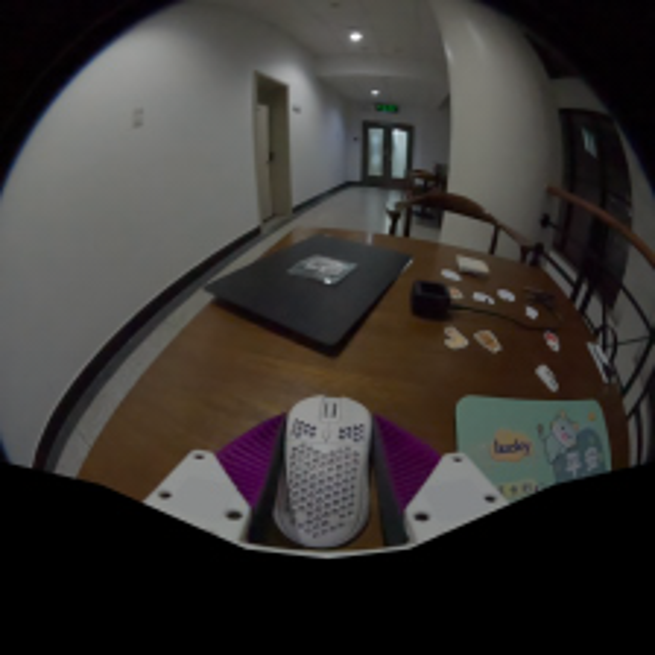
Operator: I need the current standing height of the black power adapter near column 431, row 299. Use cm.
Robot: 3.0 centimeters.
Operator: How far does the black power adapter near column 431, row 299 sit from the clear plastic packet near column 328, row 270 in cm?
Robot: 17.4 centimeters.
